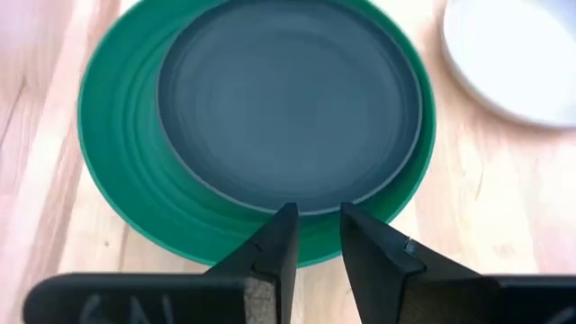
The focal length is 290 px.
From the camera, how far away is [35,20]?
0.933 feet

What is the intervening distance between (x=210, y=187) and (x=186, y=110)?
0.219 feet

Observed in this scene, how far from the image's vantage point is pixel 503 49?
29.5 cm

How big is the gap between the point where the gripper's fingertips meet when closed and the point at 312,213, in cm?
7.4

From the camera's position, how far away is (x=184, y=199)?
0.641 ft

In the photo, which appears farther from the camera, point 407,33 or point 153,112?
point 407,33

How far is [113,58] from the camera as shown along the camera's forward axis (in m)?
0.217

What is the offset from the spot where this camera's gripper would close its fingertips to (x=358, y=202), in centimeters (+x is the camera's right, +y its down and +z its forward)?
(3.3, 0.6, 7.6)

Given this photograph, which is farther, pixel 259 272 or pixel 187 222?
pixel 187 222

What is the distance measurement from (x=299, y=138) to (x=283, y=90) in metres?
0.043

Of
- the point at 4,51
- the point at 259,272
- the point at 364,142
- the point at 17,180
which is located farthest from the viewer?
the point at 4,51

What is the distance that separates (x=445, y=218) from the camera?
0.787ft

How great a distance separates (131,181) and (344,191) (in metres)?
0.140

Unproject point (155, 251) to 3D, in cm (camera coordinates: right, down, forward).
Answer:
(-10.3, 6.7, 22.2)

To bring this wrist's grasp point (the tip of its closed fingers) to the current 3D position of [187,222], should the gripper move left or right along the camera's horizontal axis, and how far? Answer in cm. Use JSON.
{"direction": "left", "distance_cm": 7.5}

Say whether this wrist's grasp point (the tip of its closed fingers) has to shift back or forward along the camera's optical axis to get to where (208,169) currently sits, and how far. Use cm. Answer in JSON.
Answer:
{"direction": "forward", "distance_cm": 8.3}

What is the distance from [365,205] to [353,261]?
11.1 cm

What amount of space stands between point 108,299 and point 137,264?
0.214 meters

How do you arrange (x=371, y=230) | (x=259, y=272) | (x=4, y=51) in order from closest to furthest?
1. (x=259, y=272)
2. (x=371, y=230)
3. (x=4, y=51)

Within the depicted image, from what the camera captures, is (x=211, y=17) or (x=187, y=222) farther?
(x=211, y=17)

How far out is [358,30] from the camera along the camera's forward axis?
9.60 inches

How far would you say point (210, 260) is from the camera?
165 millimetres

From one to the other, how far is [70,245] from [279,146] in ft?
0.582

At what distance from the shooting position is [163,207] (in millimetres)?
188

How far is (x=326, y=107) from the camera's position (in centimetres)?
22.7

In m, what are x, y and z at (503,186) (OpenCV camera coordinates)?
(0.184, 0.020, 0.250)

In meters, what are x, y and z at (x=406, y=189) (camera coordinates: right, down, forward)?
(0.077, 0.017, 0.193)
